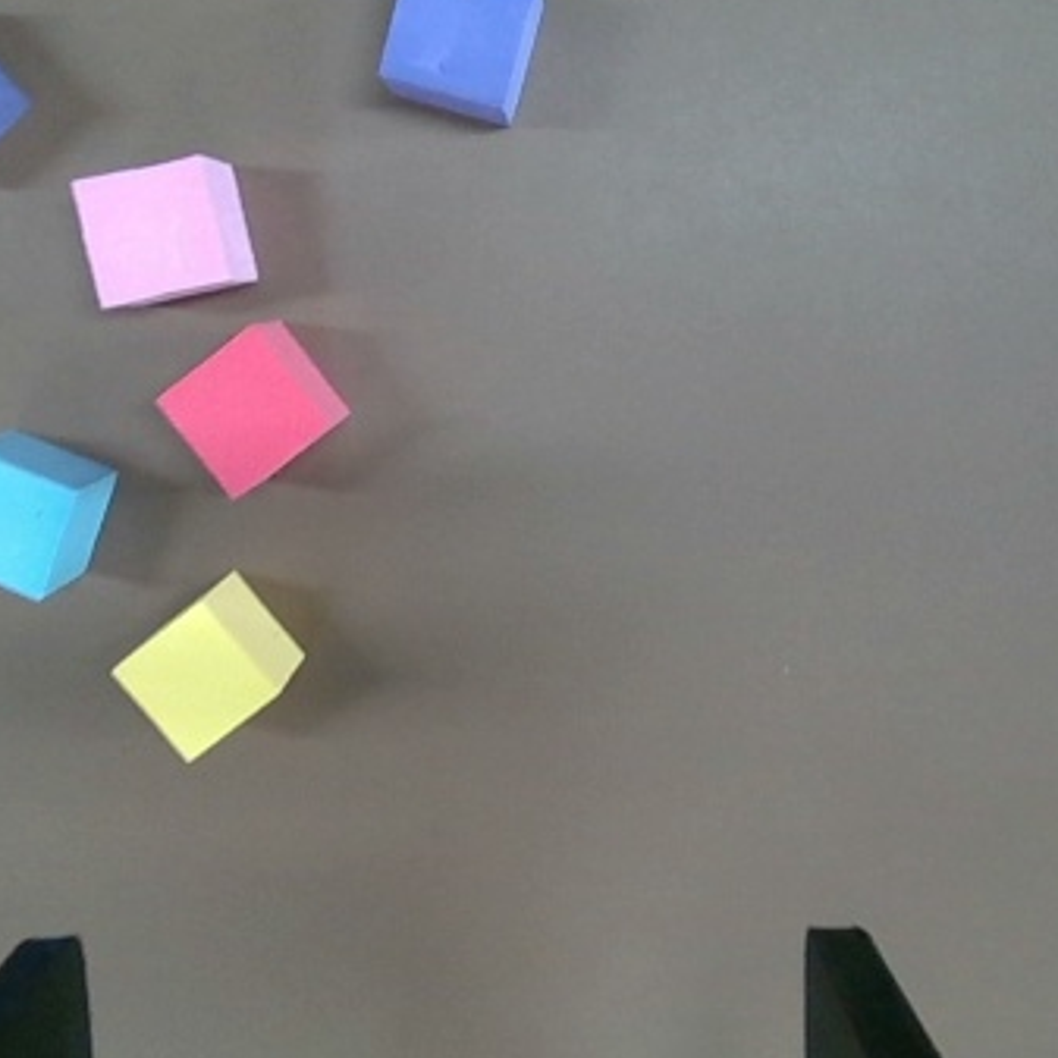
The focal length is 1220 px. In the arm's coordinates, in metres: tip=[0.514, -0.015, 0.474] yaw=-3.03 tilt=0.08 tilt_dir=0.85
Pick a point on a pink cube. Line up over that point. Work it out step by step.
Pink cube: pixel (259, 403)
Going straight down, the gripper lands at: (552, 469)
Gap right in the image ≈ -0.135 m
Gap up in the image ≈ 0.042 m
Image right, in the arm's axes = (cos(yaw), sin(yaw)) = (cos(-3.03), sin(-3.03)) = (-0.994, -0.111)
Image up, in the arm's axes = (-sin(yaw), cos(yaw)) = (0.111, -0.994)
Move = gap right · image right + gap up · image up = -0.135 · (-0.994, -0.111) + 0.042 · (0.111, -0.994) = (0.139, -0.027) m
Goal = tip + move = (0.514, -0.015) + (0.139, -0.027) = (0.653, -0.042) m
Distance to move = √(0.139² + (-0.027)²) = 0.142 m
Lined up already (within 0.02 m)? 0.142 ≥ 0.02, so no
